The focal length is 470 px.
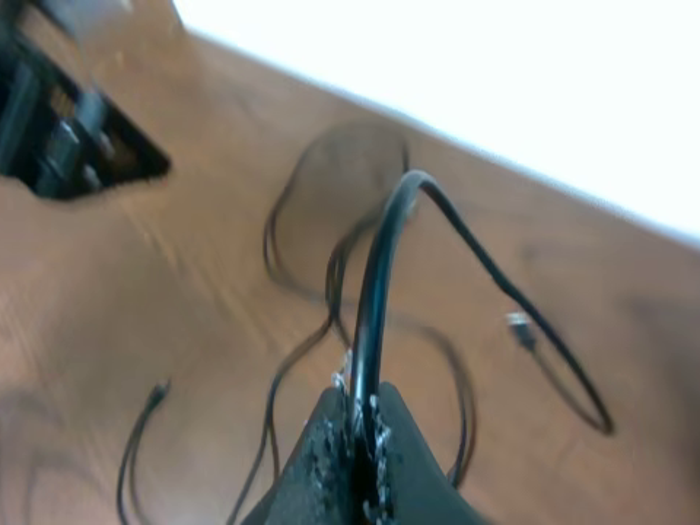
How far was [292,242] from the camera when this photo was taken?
54.5 centimetres

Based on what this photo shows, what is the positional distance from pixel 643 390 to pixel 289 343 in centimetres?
31.3

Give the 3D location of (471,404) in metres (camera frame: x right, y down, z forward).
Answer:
(0.104, 0.121, 0.403)

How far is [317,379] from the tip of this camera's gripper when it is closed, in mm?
354

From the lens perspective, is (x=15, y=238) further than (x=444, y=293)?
Yes

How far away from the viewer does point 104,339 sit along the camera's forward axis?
509mm

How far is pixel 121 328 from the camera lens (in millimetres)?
513

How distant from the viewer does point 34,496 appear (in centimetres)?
41.9

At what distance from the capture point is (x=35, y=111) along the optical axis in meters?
0.247

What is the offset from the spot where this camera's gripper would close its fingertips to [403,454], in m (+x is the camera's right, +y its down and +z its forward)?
(0.008, -0.007, -0.028)

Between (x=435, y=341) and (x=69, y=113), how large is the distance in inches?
13.25

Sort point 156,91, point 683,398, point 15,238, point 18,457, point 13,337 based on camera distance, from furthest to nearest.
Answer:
point 156,91
point 15,238
point 13,337
point 18,457
point 683,398

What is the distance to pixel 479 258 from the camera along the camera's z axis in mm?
487

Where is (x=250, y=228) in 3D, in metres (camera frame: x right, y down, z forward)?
(-0.120, -0.041, 0.568)

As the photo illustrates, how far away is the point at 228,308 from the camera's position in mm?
505

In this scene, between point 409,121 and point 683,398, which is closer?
point 683,398

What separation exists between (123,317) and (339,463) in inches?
20.43

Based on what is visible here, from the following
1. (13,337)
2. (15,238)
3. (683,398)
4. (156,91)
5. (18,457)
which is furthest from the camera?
(156,91)

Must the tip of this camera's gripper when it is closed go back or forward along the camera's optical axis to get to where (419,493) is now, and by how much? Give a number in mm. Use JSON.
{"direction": "back", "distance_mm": 40}

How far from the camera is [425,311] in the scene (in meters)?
0.463

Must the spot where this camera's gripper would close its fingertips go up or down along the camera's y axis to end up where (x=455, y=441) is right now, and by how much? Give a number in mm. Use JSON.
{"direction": "down", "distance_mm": 112}

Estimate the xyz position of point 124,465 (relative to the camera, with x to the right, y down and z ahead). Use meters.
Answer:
(-0.202, 0.183, 0.422)

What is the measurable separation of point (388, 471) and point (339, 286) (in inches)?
17.21

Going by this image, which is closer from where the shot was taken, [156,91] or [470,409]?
[470,409]

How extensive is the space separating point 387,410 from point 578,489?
1.138 ft

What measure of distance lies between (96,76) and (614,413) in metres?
0.955

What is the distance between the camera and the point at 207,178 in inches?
25.12
